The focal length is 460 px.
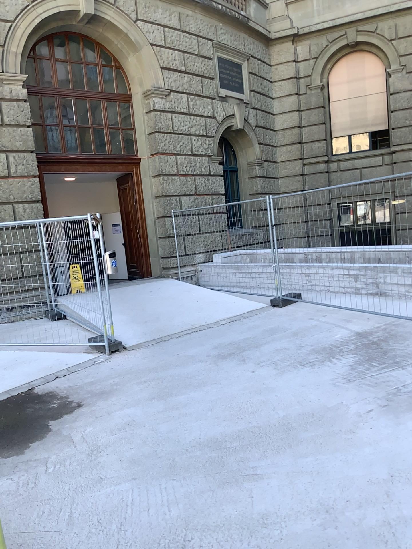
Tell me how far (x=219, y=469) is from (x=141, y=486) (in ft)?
1.70

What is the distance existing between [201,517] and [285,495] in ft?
1.66

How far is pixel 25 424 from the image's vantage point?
4.25 m

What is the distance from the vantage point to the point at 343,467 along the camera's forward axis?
9.50ft

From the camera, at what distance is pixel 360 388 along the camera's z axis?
411cm

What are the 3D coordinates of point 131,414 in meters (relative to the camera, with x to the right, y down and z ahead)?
(-0.68, 1.34, 4.19)

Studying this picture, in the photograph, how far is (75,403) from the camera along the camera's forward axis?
15.1ft

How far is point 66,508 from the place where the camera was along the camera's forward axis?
9.30 feet

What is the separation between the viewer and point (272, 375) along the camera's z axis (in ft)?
15.6

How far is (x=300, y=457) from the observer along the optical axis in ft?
10.1

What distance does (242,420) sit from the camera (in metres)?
3.78

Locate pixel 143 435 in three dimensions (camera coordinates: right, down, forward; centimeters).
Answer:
(-50, 136, 372)

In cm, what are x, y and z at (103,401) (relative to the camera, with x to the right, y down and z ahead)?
(-103, 133, 459)

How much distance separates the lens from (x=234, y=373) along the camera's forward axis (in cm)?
498
